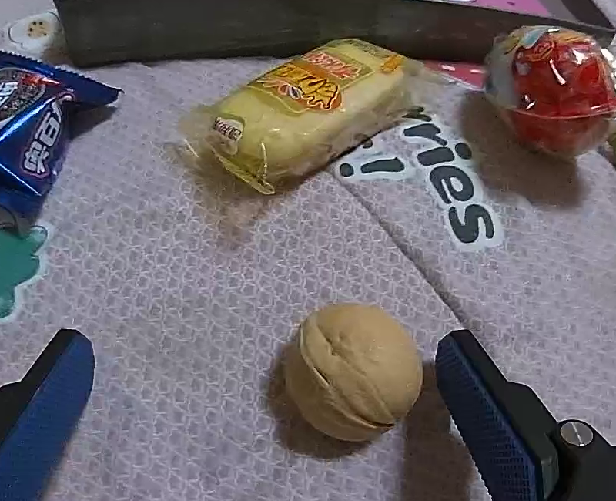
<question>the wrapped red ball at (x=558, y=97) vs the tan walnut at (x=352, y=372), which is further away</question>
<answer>The wrapped red ball.</answer>
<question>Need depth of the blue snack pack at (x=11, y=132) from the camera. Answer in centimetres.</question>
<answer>About 13.3 centimetres.</answer>
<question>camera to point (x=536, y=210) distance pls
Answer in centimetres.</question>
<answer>Close to 16.2 centimetres.</answer>
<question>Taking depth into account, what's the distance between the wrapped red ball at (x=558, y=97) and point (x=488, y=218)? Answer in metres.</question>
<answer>I'd say 0.050 metres.</answer>
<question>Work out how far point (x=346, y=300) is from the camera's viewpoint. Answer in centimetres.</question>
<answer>Estimated at 13.7 centimetres.</answer>
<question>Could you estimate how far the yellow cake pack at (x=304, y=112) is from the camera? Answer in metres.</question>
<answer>Somewhere near 0.149 metres.</answer>
